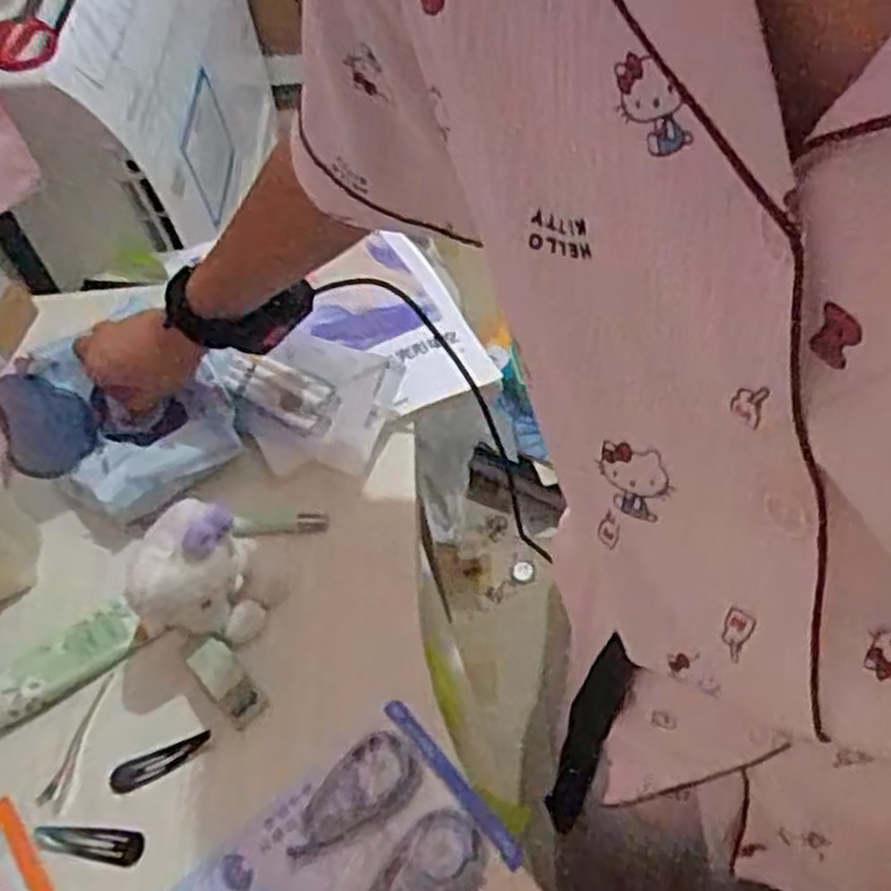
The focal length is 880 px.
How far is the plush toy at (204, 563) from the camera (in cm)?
58.3
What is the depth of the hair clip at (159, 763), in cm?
56.3
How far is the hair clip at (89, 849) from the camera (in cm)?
53.1
